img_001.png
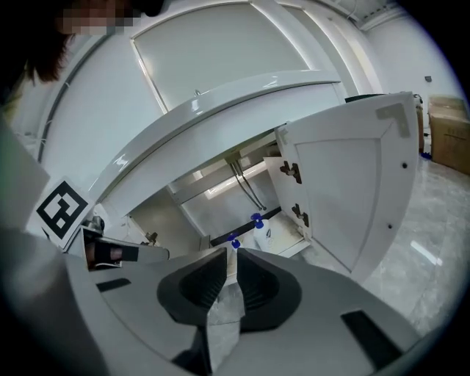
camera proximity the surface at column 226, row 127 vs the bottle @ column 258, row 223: surface at column 226, row 127
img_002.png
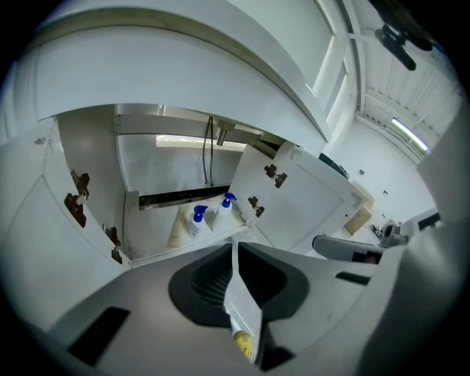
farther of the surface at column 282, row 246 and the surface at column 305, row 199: surface at column 282, row 246
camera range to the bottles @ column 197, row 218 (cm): 35.3
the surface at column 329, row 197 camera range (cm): 27.8
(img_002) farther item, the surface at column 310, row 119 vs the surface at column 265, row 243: surface at column 265, row 243
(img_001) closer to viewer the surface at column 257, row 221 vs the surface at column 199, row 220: surface at column 257, row 221
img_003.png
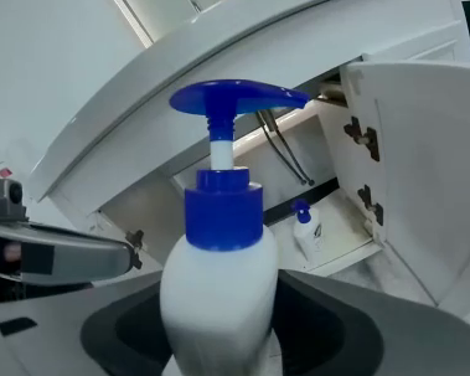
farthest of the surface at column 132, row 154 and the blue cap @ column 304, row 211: blue cap @ column 304, row 211
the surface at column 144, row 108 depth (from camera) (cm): 23.7
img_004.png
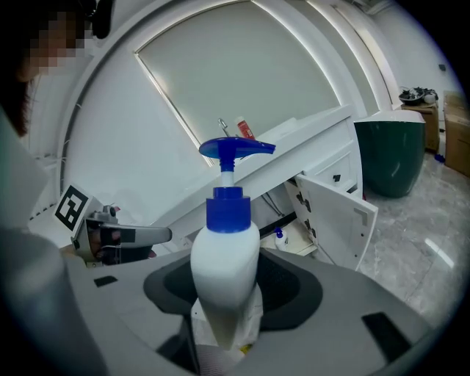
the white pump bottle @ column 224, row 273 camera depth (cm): 6.2
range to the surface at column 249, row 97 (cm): 75.4
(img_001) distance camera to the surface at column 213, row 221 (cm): 83.6
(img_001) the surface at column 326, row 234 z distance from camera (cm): 26.2
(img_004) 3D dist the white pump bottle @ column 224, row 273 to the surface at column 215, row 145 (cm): 8.4
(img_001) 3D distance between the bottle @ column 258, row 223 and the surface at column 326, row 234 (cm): 22.6
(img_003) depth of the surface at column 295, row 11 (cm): 17.9
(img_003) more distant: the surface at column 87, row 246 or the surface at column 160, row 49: surface at column 160, row 49
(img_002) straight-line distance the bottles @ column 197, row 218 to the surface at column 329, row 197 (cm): 42.7
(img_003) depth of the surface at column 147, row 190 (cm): 58.4
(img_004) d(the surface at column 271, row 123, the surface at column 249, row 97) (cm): 29.3
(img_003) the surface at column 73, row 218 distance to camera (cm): 34.0
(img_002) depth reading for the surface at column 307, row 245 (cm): 34.1
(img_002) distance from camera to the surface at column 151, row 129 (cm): 38.6
